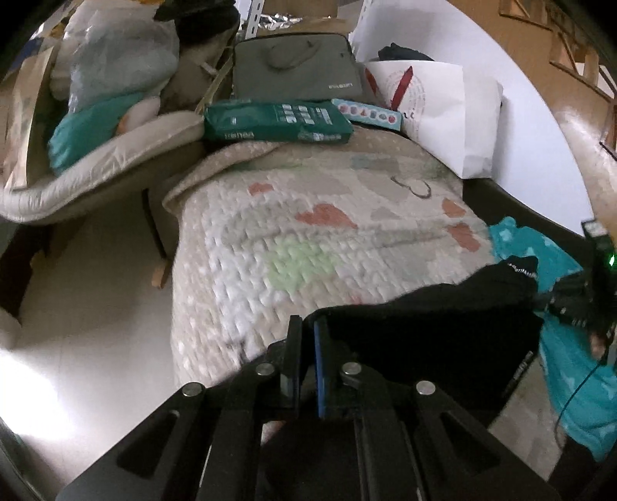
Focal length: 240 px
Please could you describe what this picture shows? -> A gripper's view of a cluttered room shows black fabric on a quilted, patterned cover, with bags and a green package at the far end and another gripper at the right.
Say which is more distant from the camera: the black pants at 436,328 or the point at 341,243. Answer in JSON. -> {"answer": "point at 341,243"}
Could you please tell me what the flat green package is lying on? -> The quilted, patterned cover
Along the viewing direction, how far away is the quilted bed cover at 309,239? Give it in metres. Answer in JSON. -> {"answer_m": 0.340}
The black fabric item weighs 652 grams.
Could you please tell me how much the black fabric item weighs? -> The black fabric item weighs 652 grams.
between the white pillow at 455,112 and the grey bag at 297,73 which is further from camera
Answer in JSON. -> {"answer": "grey bag"}
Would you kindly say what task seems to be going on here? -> Grippers seem to be handling a black piece of fabric, perhaps to fold or spread it out.
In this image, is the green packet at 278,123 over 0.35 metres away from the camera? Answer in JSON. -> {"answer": true}
